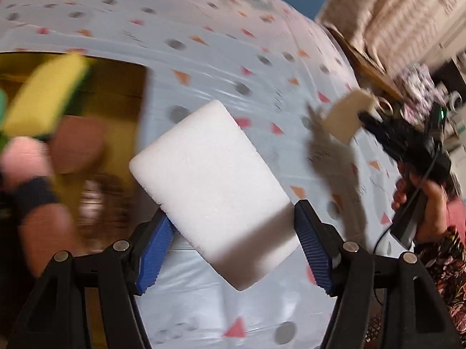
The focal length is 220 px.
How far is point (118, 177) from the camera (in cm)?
19.6
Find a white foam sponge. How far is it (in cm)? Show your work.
Location: (212, 175)
Endpoints: (179, 231), (267, 165)
Apparent size = √((267 - 179)² + (231 - 165)²) = 110 px
True size ≈ 5.5 cm
Distance from the camera = focal length · true size / apparent size = 220 · 5.5 / 110 = 11.0 cm
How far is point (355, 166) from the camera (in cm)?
39.9
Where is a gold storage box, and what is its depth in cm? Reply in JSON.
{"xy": [117, 93], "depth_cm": 24.3}
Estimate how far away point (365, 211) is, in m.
0.343
